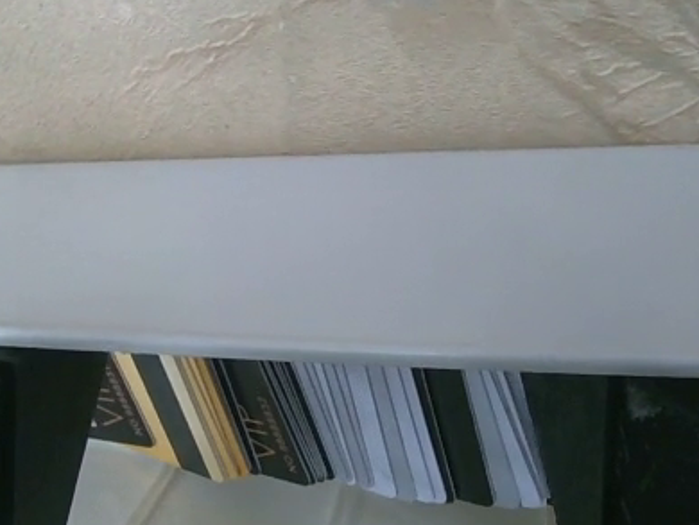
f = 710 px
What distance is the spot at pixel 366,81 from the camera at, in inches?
6.2
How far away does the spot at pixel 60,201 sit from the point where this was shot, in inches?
6.0
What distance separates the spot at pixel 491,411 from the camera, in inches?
6.6
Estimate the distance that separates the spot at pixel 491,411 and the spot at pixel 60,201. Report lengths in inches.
4.3
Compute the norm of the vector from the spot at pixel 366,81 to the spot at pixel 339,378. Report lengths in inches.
2.8
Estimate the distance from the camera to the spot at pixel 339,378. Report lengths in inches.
6.8
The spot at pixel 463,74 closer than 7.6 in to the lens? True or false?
true
